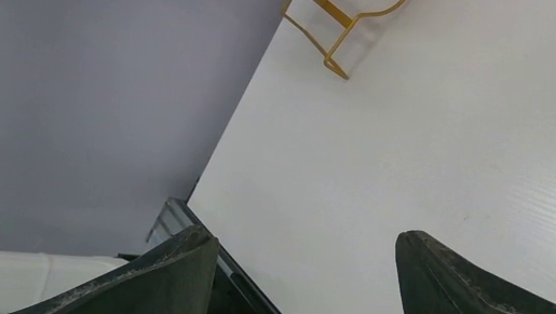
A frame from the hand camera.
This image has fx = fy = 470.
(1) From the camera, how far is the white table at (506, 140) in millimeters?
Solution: 393 millimeters.
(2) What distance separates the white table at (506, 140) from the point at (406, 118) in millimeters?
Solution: 118 millimeters.
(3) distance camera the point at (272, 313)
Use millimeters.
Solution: 536 millimeters.
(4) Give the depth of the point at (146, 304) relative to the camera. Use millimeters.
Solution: 92 millimeters.
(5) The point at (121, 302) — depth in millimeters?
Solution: 85 millimeters.
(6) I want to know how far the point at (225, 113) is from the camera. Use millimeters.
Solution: 822 millimeters.
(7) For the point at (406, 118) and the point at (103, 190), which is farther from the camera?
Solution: The point at (103, 190).
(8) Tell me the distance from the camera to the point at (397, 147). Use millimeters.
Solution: 483 millimeters.
